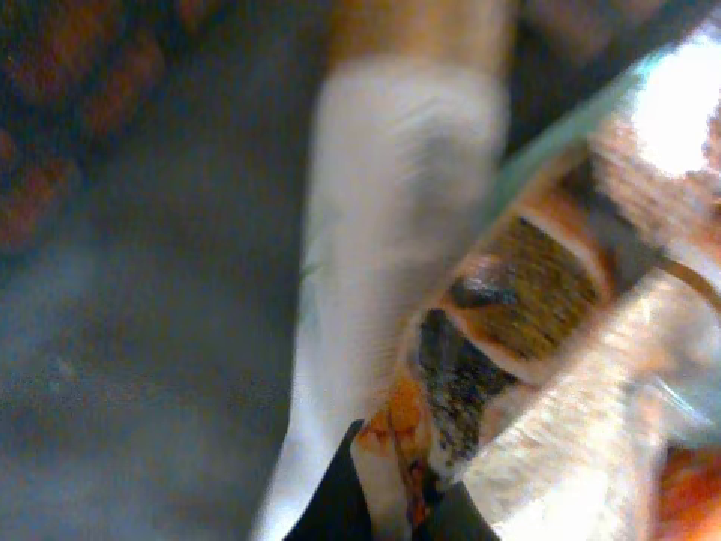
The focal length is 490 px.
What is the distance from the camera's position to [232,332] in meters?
0.152

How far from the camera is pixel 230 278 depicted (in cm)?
15.1

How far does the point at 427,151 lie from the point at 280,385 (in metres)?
0.084

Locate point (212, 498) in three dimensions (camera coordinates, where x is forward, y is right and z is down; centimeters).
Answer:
(15.4, -4.6, 7.1)

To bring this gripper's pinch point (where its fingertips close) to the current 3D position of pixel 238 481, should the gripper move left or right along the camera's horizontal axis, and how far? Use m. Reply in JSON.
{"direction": "left", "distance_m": 0.044}

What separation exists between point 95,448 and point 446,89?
14.7cm

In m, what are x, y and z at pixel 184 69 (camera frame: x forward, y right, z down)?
(0.140, -0.049, -0.056)

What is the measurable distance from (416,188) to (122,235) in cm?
8.6

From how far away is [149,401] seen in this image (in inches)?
5.95

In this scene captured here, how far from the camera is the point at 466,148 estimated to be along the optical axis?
5.33 inches

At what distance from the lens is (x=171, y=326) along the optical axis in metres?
0.150

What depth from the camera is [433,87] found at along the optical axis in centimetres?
13.3

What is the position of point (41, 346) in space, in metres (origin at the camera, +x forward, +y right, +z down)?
(0.146, -0.091, 0.022)

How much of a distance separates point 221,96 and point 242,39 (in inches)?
0.68

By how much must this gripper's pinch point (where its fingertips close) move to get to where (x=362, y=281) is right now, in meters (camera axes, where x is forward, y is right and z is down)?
(0.041, -0.005, -0.031)

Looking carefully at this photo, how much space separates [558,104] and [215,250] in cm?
11.3

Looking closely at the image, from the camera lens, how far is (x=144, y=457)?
0.499ft

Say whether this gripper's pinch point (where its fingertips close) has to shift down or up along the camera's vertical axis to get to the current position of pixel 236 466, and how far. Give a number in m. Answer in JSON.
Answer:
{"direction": "down", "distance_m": 0.027}

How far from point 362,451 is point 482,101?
104 mm

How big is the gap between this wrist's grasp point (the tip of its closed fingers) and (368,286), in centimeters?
5.0

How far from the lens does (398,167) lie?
0.135m

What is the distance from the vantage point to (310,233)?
0.147 meters
